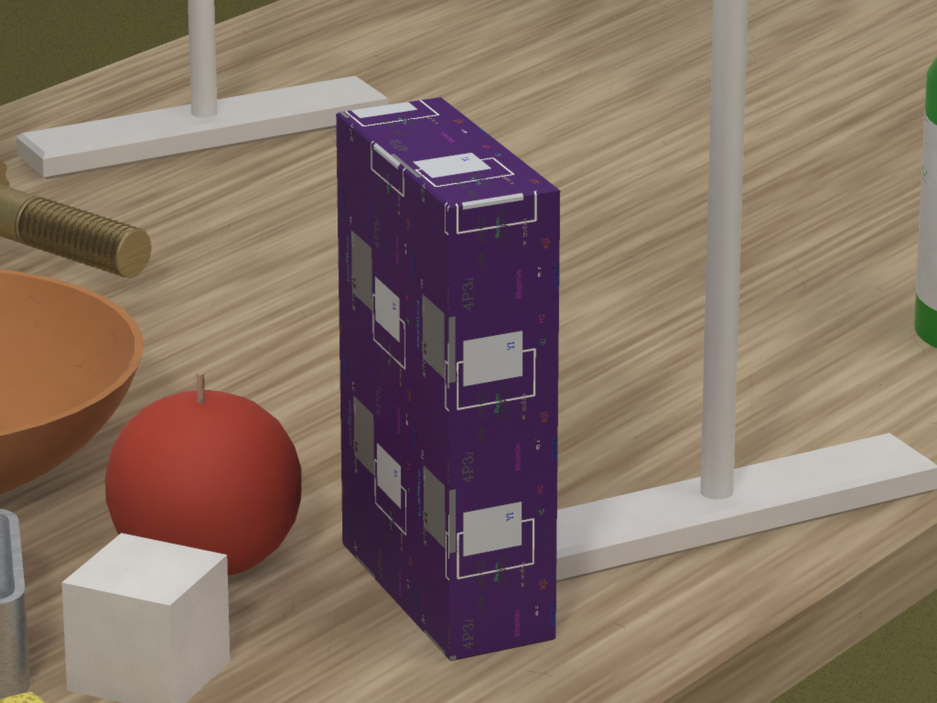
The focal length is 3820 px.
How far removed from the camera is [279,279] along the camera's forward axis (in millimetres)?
1492

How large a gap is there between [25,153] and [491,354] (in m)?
0.486

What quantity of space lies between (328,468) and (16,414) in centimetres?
11.7

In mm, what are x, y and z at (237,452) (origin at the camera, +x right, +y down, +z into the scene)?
(-74, 32, 1226)

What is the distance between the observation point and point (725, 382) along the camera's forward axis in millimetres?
1266

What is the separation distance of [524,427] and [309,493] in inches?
6.06

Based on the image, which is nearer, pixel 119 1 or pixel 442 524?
pixel 442 524

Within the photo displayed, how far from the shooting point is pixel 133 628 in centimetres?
116.6

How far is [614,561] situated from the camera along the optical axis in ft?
4.130

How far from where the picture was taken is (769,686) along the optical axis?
1.234 metres

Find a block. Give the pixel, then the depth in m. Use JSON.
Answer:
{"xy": [145, 621], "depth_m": 1.163}

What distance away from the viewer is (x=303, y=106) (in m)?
1.639

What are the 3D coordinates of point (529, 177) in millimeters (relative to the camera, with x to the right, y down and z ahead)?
(19, -53, 1163)

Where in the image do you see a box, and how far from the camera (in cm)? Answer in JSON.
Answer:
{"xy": [449, 373], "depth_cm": 116.3}

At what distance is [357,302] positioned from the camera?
4.025 ft

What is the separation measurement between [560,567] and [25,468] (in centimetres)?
18.3

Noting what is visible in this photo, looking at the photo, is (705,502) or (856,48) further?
(856,48)

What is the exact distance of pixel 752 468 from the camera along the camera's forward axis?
1.306 metres

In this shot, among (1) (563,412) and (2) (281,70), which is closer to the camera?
(1) (563,412)
